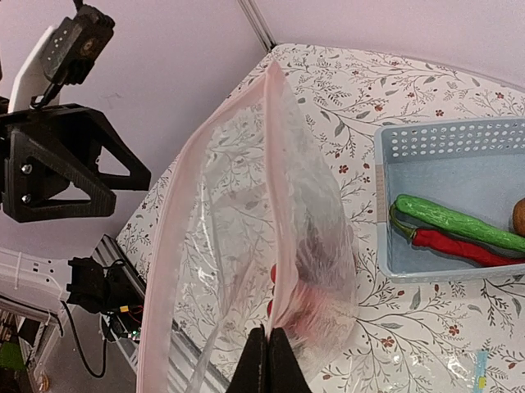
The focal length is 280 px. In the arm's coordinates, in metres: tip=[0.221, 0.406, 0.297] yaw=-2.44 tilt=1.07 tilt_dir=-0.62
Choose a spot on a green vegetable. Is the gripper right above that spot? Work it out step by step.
Green vegetable: at (453, 221)
Spot straight below the gripper: (359, 343)
Offset right in the image ≈ 0.149 m
Offset up in the image ≈ 0.124 m
Image right, in the arm's axes = (cos(yaw), sin(yaw)) = (cos(-2.44), sin(-2.44)) = (-0.764, -0.645)
Image up, in the arm's axes = (-sin(yaw), cos(yaw)) = (0.645, -0.764)
Move = offset right · image right + offset up · image up = 0.149 · (-0.764, -0.645) + 0.124 · (0.645, -0.764) = (-0.034, -0.191) m
Goal = tip + move = (0.221, 0.406) + (-0.034, -0.191) = (0.187, 0.215) m
Distance to move = √((-0.034)² + (-0.191)²) = 0.194 m
Lined up (within 0.02 m)? 0.194 ≥ 0.02, so no
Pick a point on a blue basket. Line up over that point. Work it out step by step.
Blue basket: at (463, 165)
Spot straight below the gripper: (359, 343)
Offset right in the image ≈ 0.209 m
Offset up in the image ≈ 0.218 m
Image right, in the arm's axes = (cos(yaw), sin(yaw)) = (cos(-2.44), sin(-2.44)) = (-0.764, -0.645)
Image up, in the arm's axes = (-sin(yaw), cos(yaw)) = (0.645, -0.764)
Move = offset right · image right + offset up · image up = 0.209 · (-0.764, -0.645) + 0.218 · (0.645, -0.764) = (-0.019, -0.301) m
Goal = tip + move = (0.221, 0.406) + (-0.019, -0.301) = (0.202, 0.105) m
Distance to move = √((-0.019)² + (-0.301)²) = 0.302 m
Already lined up (within 0.02 m)? 0.302 ≥ 0.02, so no
